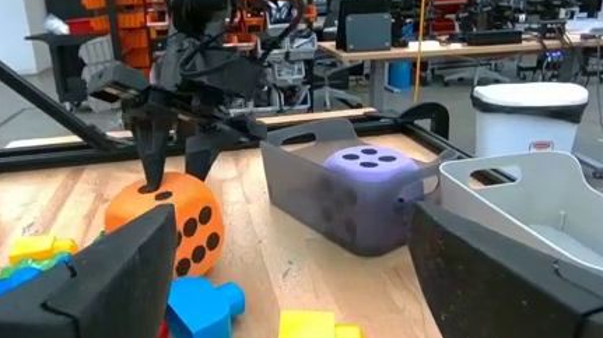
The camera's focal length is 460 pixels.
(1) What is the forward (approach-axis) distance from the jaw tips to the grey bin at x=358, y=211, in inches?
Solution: roughly 11.0 inches
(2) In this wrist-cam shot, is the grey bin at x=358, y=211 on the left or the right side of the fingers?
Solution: right
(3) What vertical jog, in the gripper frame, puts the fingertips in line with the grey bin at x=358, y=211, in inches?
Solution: down 6.0 inches
